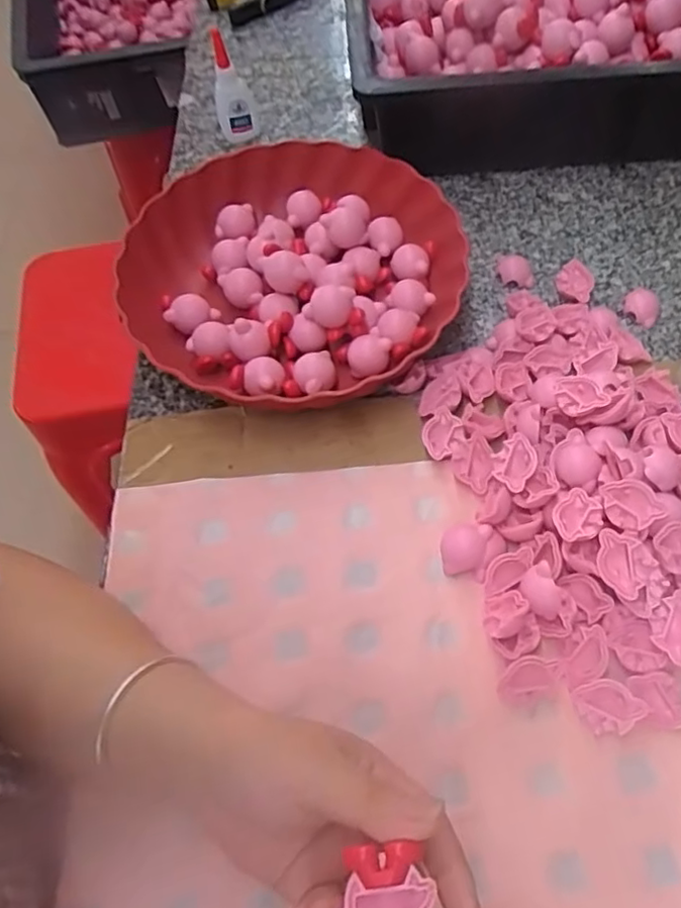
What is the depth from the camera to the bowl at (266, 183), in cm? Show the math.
Edges: (115, 275), (467, 275)
True size across the view ~ 26.2 cm
Size in pixels = 467 - 115 = 352 px
Focal length ~ 620 px
Depth = focal length * true size / size in pixels = 620 * 26.2 / 352 = 46.1 cm
